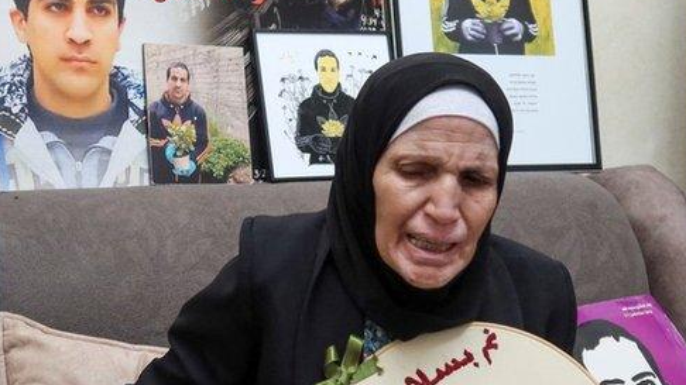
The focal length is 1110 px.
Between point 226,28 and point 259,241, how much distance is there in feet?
2.72

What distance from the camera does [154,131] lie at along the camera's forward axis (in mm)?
2037

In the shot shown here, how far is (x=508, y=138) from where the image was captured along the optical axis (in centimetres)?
137

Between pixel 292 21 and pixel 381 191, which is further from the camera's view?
pixel 292 21

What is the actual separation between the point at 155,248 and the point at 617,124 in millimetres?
1244

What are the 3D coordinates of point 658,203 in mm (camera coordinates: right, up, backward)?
(616, -23, -2204)

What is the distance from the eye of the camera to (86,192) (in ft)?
6.09

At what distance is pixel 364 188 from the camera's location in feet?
4.35

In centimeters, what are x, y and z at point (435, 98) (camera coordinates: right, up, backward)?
(11, 11, -130)

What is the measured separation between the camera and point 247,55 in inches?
84.5

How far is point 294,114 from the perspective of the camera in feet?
7.02

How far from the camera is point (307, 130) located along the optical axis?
7.03 feet

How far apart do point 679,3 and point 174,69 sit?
123cm

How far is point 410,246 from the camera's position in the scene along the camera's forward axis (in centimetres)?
130

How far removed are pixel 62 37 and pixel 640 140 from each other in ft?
4.40

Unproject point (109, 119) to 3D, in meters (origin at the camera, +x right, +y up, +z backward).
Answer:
(-0.42, 0.13, -2.01)

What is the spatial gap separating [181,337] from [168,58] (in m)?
0.79

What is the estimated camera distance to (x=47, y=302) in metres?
1.71

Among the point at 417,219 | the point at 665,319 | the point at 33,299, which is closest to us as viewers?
the point at 417,219

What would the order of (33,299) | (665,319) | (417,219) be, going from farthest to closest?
(665,319), (33,299), (417,219)

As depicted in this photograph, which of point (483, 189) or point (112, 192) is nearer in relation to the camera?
point (483, 189)

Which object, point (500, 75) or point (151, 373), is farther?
point (500, 75)

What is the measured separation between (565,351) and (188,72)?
0.95 meters
